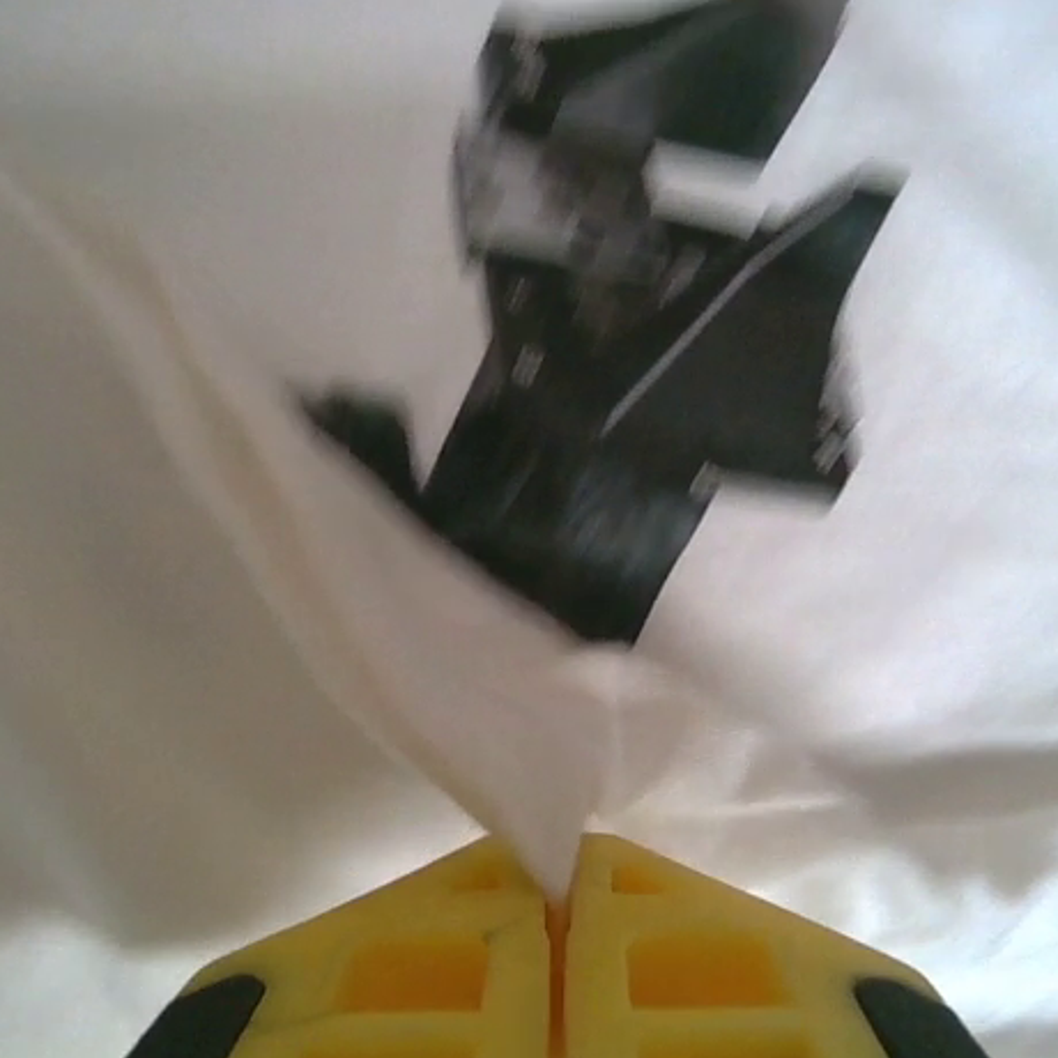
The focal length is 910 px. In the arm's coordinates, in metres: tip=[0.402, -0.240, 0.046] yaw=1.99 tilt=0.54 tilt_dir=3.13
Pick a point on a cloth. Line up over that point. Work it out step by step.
Cloth: pixel (157, 688)
Spot straight below the gripper: (509, 826)
Offset right in the picture ≈ -0.044 m
Offset up in the picture ≈ 0.017 m
Picture right, in the arm's axes = (cos(yaw), sin(yaw)) = (cos(1.99), sin(1.99)) = (-0.407, 0.913)
Picture up, in the arm's axes = (-sin(yaw), cos(yaw)) = (-0.913, -0.407)
Move = offset right * picture right + offset up * picture up = -0.044 * (-0.407, 0.913) + 0.017 * (-0.913, -0.407) = (0.002, -0.047) m
Target = tip + move = (0.402, -0.240) + (0.002, -0.047) = (0.404, -0.287) m
Distance to move = sqrt(0.002^2 + (-0.047)^2) = 0.047 m
Lined up before moving (within 0.02 m)? 0.047 >= 0.02, so no
